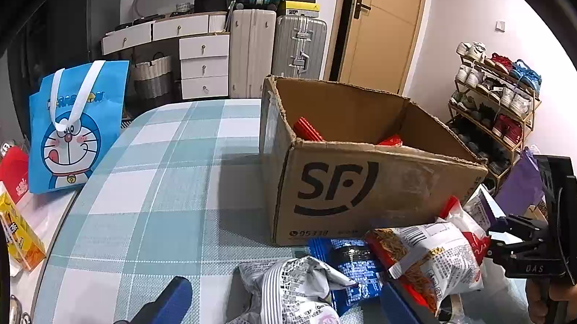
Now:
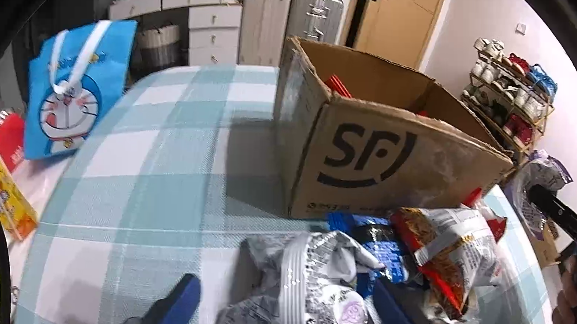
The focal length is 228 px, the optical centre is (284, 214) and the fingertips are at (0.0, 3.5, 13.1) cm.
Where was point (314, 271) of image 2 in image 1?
[290, 291]
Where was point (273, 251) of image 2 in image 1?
[257, 276]
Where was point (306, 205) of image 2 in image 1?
[288, 233]
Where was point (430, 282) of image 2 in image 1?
[404, 294]
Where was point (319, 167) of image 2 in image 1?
[294, 200]
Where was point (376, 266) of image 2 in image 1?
[347, 283]
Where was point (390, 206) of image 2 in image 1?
[366, 227]
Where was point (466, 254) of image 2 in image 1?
[436, 265]
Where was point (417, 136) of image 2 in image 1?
[379, 164]
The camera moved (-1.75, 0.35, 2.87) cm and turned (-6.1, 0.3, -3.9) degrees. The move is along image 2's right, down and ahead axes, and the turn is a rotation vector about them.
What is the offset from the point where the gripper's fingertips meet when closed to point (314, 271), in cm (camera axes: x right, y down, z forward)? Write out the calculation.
Match in image 1: (290, 291)
Lens distortion: small
Corrected for the turn = (290, 291) rotated by (6.1, -0.3, 3.9) degrees = (284, 265)
Parallax in x = 284 − 314 = -30 px
Pixels from centre = 284 − 284 = 0 px
Depth = (focal length × move right − pixels from centre × move ahead) ÷ parallax = (228 × (-1.75) − 0 × 2.87) ÷ (-30) = (-399 − 0) ÷ (-30) = -399 ÷ (-30) = 13.3 cm
Right of the camera = (x − centre x) × depth ÷ focal length = (314 − 284) × 13.3 ÷ 228 = 1.8 cm
Down from the camera = (y − centre y) × depth ÷ focal length = (271 − 214) × 13.3 ÷ 228 = 3.3 cm
From the fingertips = (right, down, depth) − fingertips = (1.8, 3.3, 13.3) − (0.0, 3.5, 13.1) = (1.8, -0.2, 0.2) cm
Is that point where the fingertips would close? yes
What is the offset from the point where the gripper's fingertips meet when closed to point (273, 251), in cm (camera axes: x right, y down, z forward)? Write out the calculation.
Match in image 1: (257, 276)
Lens distortion: small
Corrected for the turn = (257, 276) rotated by (6.1, -0.3, 3.9) degrees = (253, 249)
Parallax in x = 253 − 273 = -20 px
Pixels from centre = 253 − 284 = -31 px
Depth = (focal length × move right − pixels from centre × move ahead) ÷ parallax = (228 × (-1.75) − (-31) × 2.87) ÷ (-20) = (-399 − (-88.97)) ÷ (-20) = -310.03 ÷ (-20) = 15.5 cm
Right of the camera = (x − centre x) × depth ÷ focal length = (273 − 284) × 15.5 ÷ 228 = -0.7 cm
Down from the camera = (y − centre y) × depth ÷ focal length = (251 − 214) × 15.5 ÷ 228 = 2.5 cm
From the fingertips = (right, down, depth) − fingertips = (-0.7, 2.5, 15.5) − (0.0, 3.5, 13.1) = (-0.7, -1.0, 2.4) cm
Is that point where the fingertips would close? no
